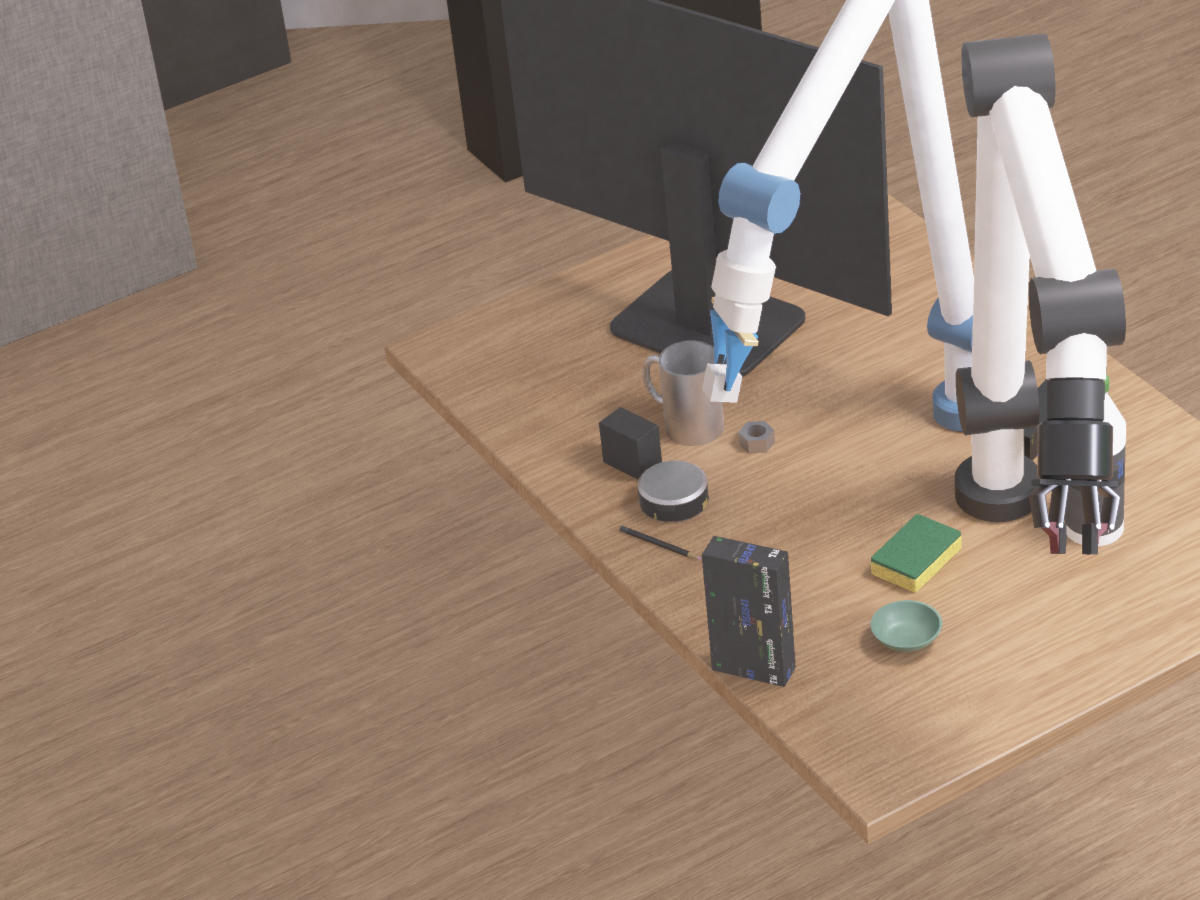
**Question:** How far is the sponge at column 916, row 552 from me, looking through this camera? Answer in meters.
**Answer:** 3.47 metres or so.

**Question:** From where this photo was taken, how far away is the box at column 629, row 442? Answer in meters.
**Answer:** It's 3.64 metres away.

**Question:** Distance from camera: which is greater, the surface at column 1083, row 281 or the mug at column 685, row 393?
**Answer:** The mug at column 685, row 393, I'd say.

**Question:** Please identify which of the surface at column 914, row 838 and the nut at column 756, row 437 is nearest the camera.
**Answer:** the nut at column 756, row 437

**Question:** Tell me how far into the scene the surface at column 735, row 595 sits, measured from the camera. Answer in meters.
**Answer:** 3.29 metres, roughly.

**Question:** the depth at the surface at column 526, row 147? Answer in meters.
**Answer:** Roughly 3.93 metres from the viewpoint.

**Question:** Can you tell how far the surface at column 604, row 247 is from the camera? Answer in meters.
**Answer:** The camera is 5.66 metres from the surface at column 604, row 247.

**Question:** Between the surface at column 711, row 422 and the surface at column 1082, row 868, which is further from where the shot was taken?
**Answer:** The farther one is the surface at column 1082, row 868.

